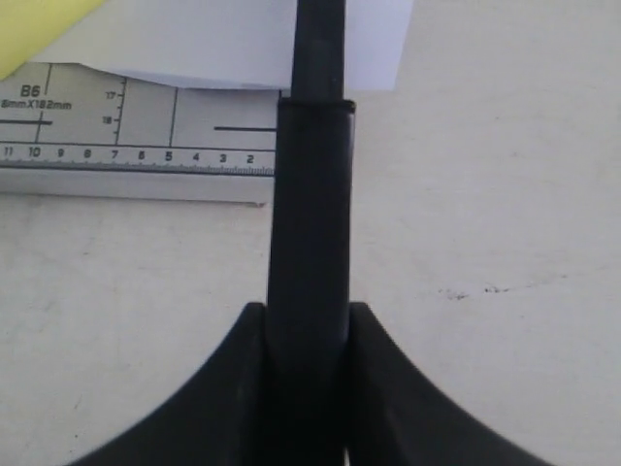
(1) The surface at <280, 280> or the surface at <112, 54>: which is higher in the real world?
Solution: The surface at <280, 280>.
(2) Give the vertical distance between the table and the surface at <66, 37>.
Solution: 38 millimetres.
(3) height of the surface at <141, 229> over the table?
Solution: 0 millimetres.
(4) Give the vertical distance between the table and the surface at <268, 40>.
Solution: 38 millimetres.
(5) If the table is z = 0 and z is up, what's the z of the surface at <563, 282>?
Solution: 0 millimetres.
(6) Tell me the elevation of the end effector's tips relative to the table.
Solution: 87 millimetres.
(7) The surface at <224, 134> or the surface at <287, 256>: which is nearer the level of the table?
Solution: The surface at <224, 134>.
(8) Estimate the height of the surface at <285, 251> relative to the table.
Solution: 122 millimetres.
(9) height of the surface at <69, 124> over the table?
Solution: 37 millimetres.
